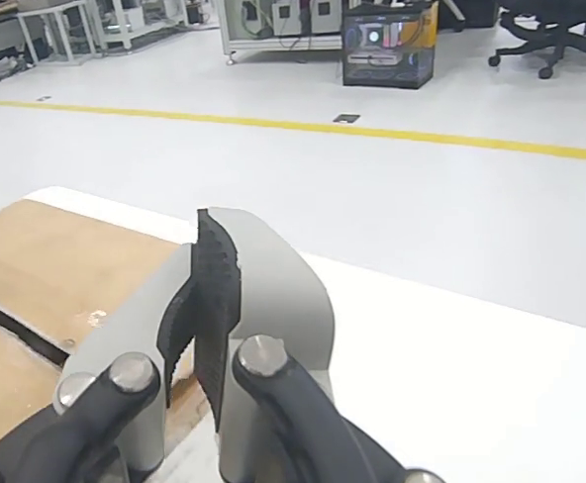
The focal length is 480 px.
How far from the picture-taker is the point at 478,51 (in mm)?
3232

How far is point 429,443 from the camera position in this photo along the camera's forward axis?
0.373 metres

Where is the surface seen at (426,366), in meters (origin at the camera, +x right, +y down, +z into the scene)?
(0.112, 0.111, 0.434)

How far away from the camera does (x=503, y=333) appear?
0.459 meters

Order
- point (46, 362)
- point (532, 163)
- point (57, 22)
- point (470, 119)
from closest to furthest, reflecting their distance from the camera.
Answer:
point (46, 362), point (532, 163), point (470, 119), point (57, 22)

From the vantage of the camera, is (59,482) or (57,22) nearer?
(59,482)

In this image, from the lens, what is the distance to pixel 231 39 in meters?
3.716

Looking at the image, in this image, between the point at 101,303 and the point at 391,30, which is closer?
the point at 101,303

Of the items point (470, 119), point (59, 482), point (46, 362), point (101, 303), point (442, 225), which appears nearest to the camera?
point (59, 482)

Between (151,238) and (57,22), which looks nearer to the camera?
(151,238)

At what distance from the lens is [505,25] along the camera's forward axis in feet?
9.404

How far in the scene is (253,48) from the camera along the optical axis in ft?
11.714

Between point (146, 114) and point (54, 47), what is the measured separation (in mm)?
2802

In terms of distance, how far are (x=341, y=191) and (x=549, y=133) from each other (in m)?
0.967

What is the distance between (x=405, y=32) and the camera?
2.751 meters

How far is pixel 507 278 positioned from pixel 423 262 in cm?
23.3

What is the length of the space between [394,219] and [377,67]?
1447 millimetres

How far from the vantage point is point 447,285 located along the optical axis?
1.462 metres

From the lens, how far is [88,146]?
8.779 feet

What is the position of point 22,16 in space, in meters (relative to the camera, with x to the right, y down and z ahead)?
(-2.849, -2.383, 4.620)

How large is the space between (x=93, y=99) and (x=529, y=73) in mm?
2889

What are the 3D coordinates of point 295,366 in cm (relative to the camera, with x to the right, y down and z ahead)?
(0.0, 2.3, 8.5)

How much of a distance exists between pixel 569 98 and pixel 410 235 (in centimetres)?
137.9
